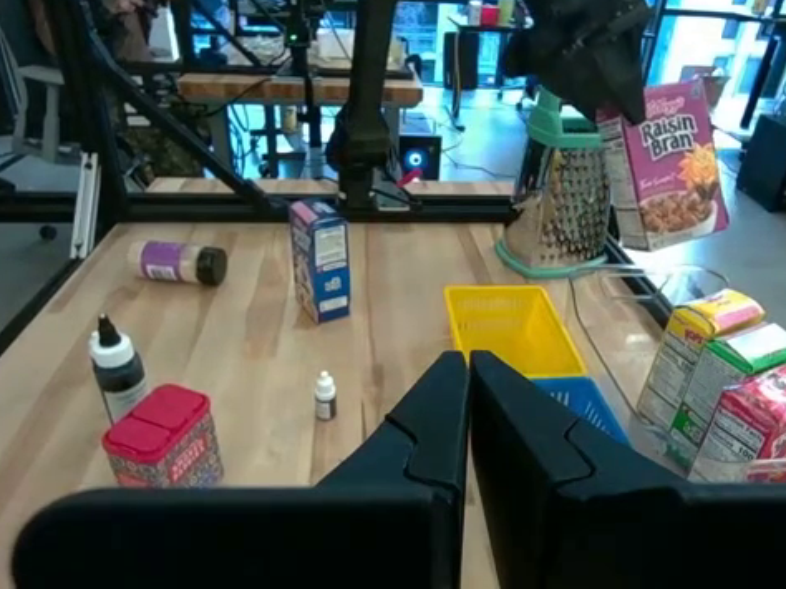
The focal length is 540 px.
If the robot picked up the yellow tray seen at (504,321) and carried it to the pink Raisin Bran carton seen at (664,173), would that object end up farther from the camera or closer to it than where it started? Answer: closer
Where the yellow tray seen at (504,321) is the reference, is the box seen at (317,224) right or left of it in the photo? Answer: left
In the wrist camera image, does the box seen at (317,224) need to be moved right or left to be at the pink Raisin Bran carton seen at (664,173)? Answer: right
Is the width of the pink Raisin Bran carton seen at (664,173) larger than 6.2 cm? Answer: yep
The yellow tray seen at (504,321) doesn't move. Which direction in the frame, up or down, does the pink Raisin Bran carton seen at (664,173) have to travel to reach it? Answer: down
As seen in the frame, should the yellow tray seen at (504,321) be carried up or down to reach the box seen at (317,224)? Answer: up
